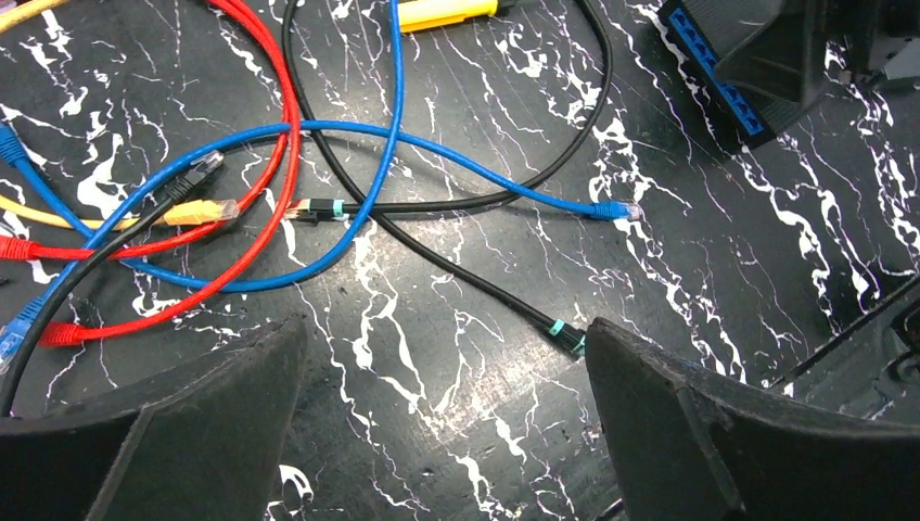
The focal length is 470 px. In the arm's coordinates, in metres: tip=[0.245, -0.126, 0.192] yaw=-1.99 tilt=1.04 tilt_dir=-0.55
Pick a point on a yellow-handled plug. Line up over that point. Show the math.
Yellow-handled plug: at (420, 21)
Where the gripper would land: (391, 329)
Offset right in the image ≈ 0.015 m
Offset up in the image ≈ 0.224 m
Image right, in the arm's axes = (cos(yaw), sin(yaw)) = (cos(-1.99), sin(-1.99)) = (-0.407, -0.913)
Image up, in the arm's axes = (-sin(yaw), cos(yaw)) = (0.913, -0.407)
Move = offset right · image right + offset up · image up = 0.015 · (-0.407, -0.913) + 0.224 · (0.913, -0.407) = (0.198, -0.105) m
New position = tip + move = (0.245, -0.126) + (0.198, -0.105) = (0.443, -0.231) m
Length of the move = √(0.198² + (-0.105)²) = 0.224 m
Already lined up (within 0.02 m)? 0.224 ≥ 0.02, so no
